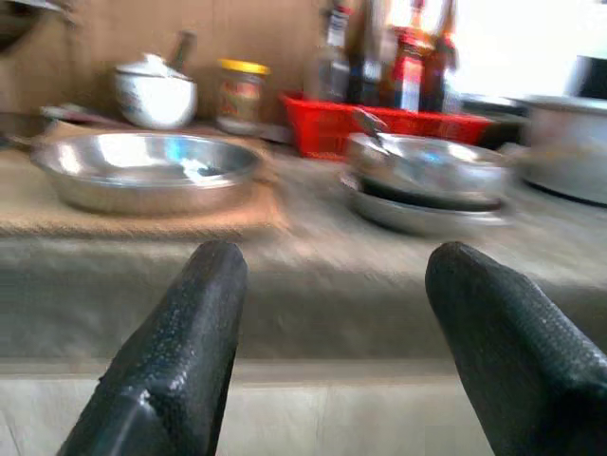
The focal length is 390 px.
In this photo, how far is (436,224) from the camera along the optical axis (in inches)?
12.87

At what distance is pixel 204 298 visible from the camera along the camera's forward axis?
0.232ft

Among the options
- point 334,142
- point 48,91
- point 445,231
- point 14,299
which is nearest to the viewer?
point 14,299

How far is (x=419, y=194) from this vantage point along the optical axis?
0.330 m

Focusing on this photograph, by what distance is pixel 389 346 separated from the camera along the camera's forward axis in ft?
0.968

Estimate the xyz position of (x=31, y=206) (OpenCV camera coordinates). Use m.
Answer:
(-0.189, -0.012, 0.265)

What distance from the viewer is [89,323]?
25.0 cm

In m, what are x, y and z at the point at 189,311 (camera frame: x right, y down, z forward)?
(-0.020, 0.015, 0.067)

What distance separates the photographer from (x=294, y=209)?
1.158 ft

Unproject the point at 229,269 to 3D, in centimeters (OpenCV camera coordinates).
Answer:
(-1.7, 1.0, 8.7)

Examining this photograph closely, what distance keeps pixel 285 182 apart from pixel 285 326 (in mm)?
196

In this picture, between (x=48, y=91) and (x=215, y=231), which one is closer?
(x=215, y=231)

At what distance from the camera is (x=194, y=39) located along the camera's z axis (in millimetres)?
691

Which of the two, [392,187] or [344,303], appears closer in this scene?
[344,303]

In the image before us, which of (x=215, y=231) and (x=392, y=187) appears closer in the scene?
(x=215, y=231)

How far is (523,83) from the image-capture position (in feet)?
2.782

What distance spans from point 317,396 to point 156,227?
0.589ft

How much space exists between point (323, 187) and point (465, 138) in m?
0.301

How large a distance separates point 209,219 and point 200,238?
19mm

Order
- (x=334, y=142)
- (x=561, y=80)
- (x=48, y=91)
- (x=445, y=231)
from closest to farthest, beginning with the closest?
1. (x=445, y=231)
2. (x=334, y=142)
3. (x=48, y=91)
4. (x=561, y=80)

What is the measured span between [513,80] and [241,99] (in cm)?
60.7

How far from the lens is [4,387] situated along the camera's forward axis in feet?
0.861

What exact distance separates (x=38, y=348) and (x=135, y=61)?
0.588 meters
